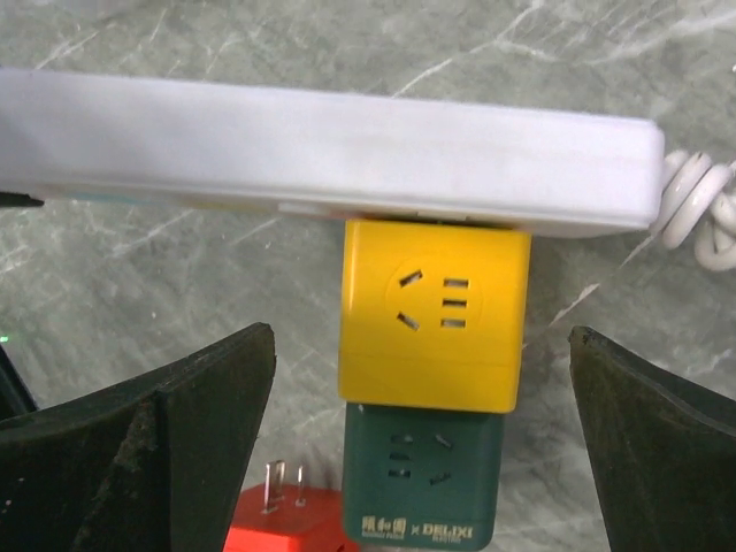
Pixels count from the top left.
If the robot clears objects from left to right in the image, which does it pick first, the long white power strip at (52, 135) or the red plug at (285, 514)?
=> the long white power strip
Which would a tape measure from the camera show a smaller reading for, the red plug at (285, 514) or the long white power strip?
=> the long white power strip
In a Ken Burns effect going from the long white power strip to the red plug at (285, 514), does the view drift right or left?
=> right
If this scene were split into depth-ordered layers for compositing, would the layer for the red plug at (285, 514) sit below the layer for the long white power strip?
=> yes
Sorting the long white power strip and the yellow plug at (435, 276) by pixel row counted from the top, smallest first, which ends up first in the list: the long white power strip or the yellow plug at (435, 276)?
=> the long white power strip
